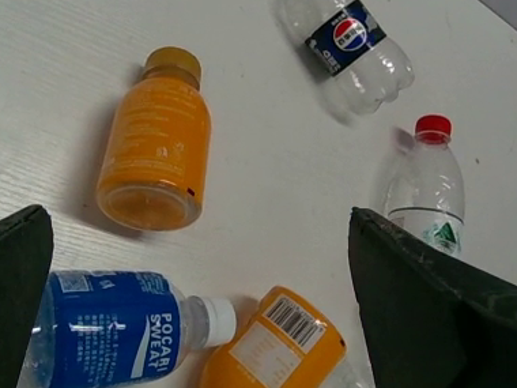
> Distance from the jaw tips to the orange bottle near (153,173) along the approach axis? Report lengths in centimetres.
Roughly 9.8 centimetres.
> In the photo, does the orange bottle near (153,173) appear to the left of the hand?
Yes.
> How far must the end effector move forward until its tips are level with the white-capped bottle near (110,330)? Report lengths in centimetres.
Roughly 2.2 centimetres.
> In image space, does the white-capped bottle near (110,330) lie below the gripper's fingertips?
Yes.
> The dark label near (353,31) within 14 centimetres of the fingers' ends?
No.
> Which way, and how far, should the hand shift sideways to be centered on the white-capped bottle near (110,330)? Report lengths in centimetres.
Left: 4.9 centimetres.
